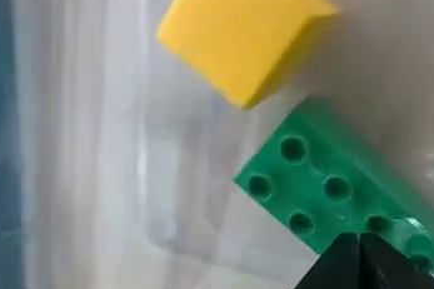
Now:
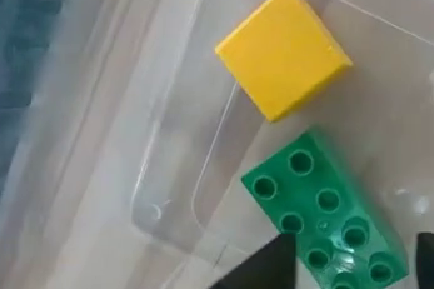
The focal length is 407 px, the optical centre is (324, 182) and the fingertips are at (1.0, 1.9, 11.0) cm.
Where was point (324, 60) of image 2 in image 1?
[286, 17]
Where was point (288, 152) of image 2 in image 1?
[276, 139]
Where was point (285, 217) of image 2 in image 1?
[292, 216]
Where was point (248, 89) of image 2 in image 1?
[205, 74]
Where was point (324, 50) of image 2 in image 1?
[282, 4]
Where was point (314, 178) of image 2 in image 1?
[314, 165]
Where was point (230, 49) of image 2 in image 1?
[171, 29]
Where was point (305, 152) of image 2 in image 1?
[296, 136]
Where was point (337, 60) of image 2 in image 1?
[301, 13]
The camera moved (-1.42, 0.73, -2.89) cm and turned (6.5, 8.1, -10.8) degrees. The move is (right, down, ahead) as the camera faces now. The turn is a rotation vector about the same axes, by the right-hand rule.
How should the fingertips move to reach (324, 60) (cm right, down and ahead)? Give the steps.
Same point in image 1: (286, 17)
Lens distortion: small
With the camera's turn undone = (286, 17) rotated by (-6.5, -8.1, 10.8) degrees = (257, 57)
Disparity in x = 257 - 324 = -67 px
Pixels from centre = 257 - 324 = -67 px
Depth = (focal length * move right - pixels from centre * move ahead) / disparity = (407 * (-1.42) - (-67) * (-2.89)) / (-67) = (-577.94 - 193.63) / (-67) = -771.57 / (-67) = 11.5 cm
Right of the camera = (x - centre x) * depth / focal length = (324 - 324) * 11.5 / 407 = 0.0 cm
Down from the camera = (y - centre y) * depth / focal length = (60 - 182) * 11.5 / 407 = -3.4 cm
From the fingertips = (right, down, depth) - fingertips = (0.0, -3.4, 11.5) - (1.0, 1.9, 11.0) = (-1.0, -5.3, 0.5) cm
Between the fingers? no
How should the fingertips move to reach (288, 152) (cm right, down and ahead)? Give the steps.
Same point in image 1: (276, 139)
Lens distortion: small
With the camera's turn undone = (276, 139) rotated by (-6.5, -8.1, 10.8) degrees = (222, 171)
Disparity in x = 222 - 288 = -66 px
Pixels from centre = 222 - 324 = -102 px
Depth = (focal length * move right - pixels from centre * move ahead) / disparity = (407 * (-1.42) - (-102) * (-2.89)) / (-66) = (-577.94 - 294.78) / (-66) = -872.72 / (-66) = 13.2 cm
Right of the camera = (x - centre x) * depth / focal length = (288 - 324) * 13.2 / 407 = -1.2 cm
Down from the camera = (y - centre y) * depth / focal length = (152 - 182) * 13.2 / 407 = -1.0 cm
From the fingertips = (right, down, depth) - fingertips = (-1.2, -1.0, 13.2) - (1.0, 1.9, 11.0) = (-2.2, -2.9, 2.2) cm
Between the fingers? no
